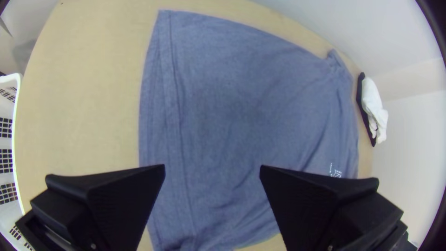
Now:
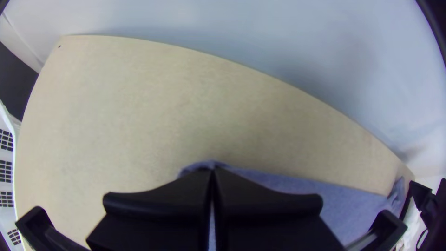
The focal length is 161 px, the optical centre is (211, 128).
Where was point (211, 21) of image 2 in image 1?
out of view
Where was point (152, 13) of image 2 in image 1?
out of view
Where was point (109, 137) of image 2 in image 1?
[118, 19]
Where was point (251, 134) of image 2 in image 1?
[191, 5]
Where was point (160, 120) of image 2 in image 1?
[146, 7]
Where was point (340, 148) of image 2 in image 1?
[250, 13]
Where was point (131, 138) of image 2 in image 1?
[132, 16]
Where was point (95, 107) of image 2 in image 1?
[106, 12]
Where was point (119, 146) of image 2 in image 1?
[125, 20]
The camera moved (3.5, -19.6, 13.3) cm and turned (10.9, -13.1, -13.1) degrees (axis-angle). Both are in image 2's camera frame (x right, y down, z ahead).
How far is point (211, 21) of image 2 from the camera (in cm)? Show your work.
In image 1: out of view, so can't triangulate
Depth ≈ 14.7 cm
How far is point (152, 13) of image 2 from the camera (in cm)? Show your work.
In image 1: out of view, so can't triangulate
Depth ≈ 14.5 cm
